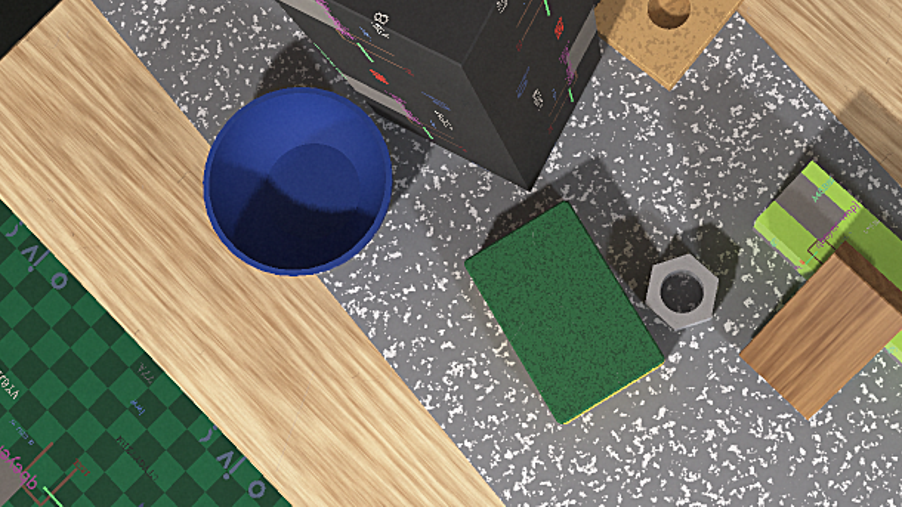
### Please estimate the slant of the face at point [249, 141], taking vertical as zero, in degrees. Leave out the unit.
31

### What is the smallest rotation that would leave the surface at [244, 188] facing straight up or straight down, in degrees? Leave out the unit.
47

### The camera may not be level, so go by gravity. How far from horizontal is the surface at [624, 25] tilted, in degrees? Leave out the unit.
0

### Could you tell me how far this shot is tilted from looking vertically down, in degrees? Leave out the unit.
11

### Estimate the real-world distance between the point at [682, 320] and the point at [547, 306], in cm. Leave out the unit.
6.4

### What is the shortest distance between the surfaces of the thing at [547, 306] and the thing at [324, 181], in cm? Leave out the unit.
4.4

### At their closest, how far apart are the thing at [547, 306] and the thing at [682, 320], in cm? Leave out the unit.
0.6

